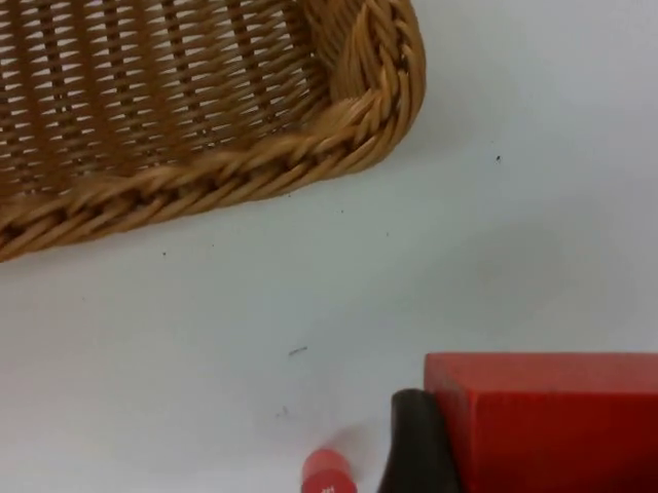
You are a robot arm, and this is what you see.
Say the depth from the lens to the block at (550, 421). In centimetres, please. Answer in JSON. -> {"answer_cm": 8.5}
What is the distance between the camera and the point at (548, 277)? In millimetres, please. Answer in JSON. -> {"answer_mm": 393}
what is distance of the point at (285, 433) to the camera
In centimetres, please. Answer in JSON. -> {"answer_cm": 36.9}
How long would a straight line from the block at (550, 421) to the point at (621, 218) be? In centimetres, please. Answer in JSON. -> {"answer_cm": 35.8}
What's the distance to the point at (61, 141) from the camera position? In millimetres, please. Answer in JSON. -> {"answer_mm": 378}
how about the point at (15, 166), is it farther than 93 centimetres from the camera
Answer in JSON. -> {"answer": false}
